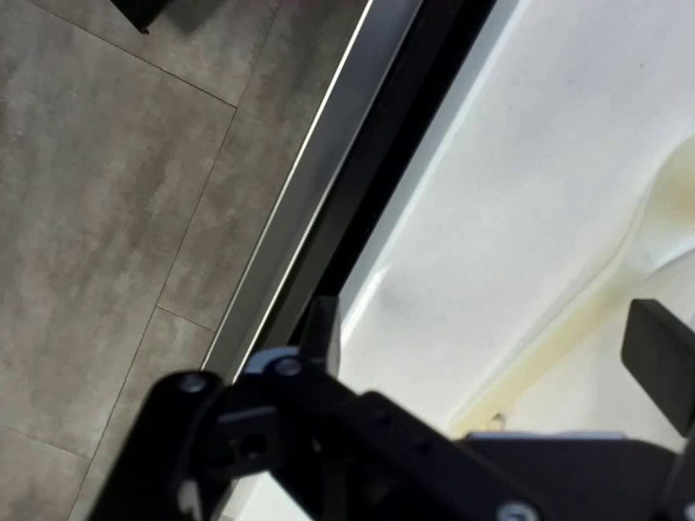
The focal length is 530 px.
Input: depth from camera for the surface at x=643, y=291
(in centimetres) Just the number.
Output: 18.5
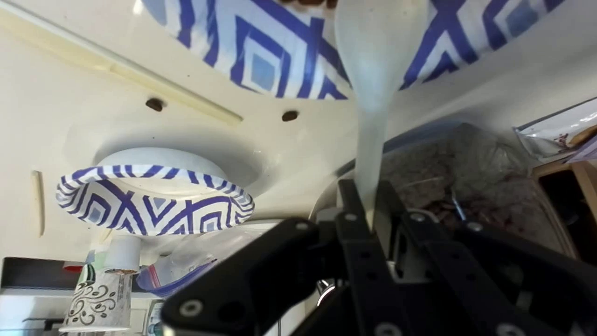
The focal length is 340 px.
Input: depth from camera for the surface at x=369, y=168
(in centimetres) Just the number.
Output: 15.6
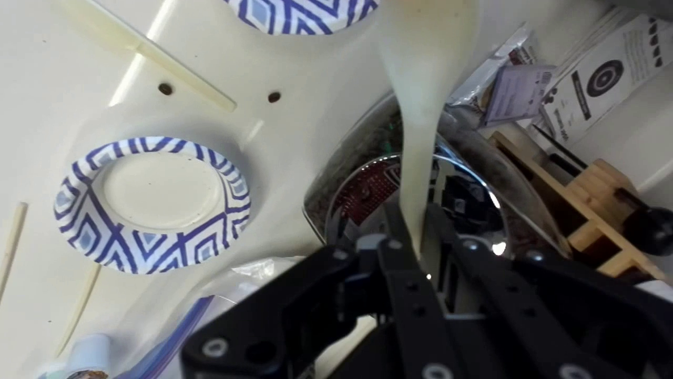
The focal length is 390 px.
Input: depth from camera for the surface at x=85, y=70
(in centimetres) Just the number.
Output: 27.6
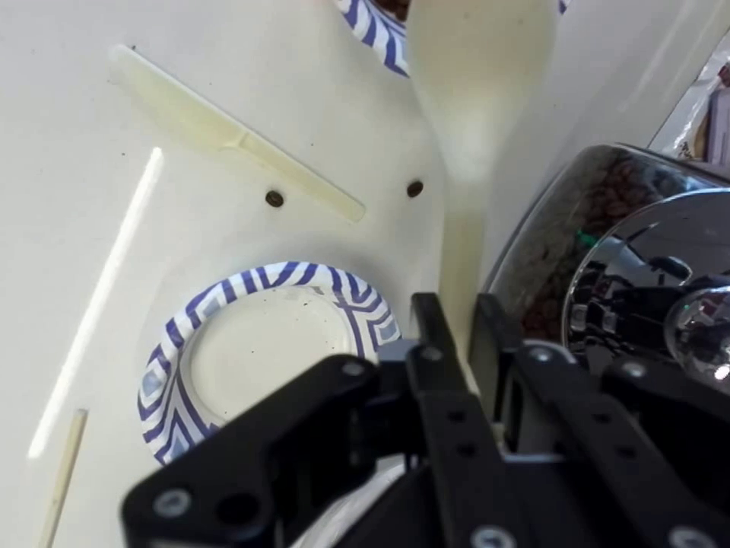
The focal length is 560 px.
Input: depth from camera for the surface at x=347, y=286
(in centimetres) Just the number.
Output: 30.0
